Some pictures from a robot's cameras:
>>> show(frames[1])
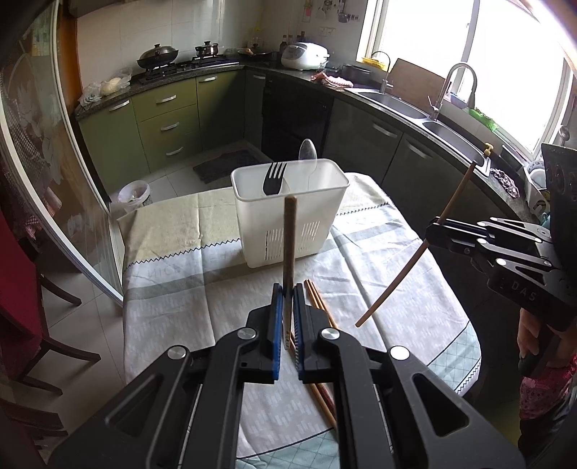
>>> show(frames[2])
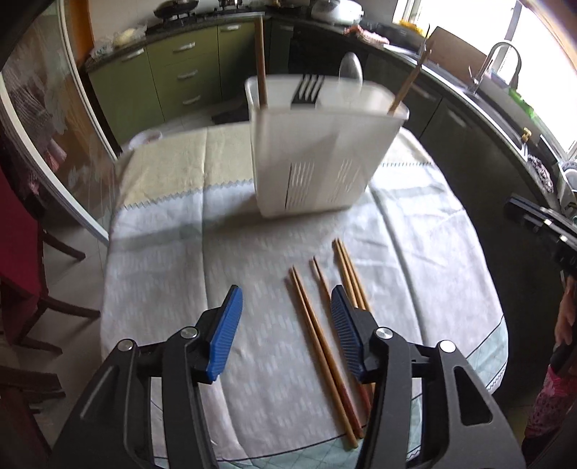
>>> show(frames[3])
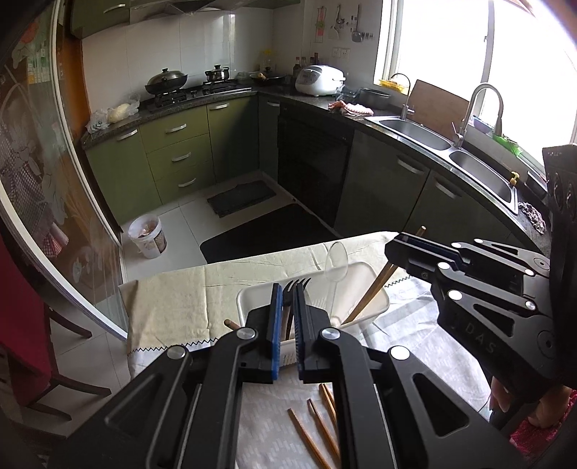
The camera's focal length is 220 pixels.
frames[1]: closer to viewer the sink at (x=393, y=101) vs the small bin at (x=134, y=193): The sink.
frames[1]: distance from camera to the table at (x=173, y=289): 32.1 cm.
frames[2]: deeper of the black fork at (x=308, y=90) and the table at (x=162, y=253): The table.
